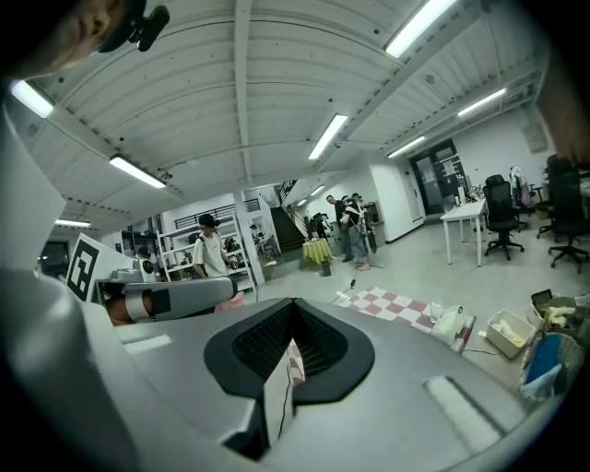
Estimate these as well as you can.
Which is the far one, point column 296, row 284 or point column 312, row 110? Point column 296, row 284.
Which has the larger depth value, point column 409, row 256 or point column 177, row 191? Point column 177, row 191.
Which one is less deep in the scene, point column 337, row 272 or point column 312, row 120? Point column 312, row 120.
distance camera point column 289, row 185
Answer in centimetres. About 464 centimeters.
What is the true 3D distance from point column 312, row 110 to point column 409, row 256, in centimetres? About 327 centimeters.
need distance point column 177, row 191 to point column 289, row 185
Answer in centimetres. About 335 centimeters.
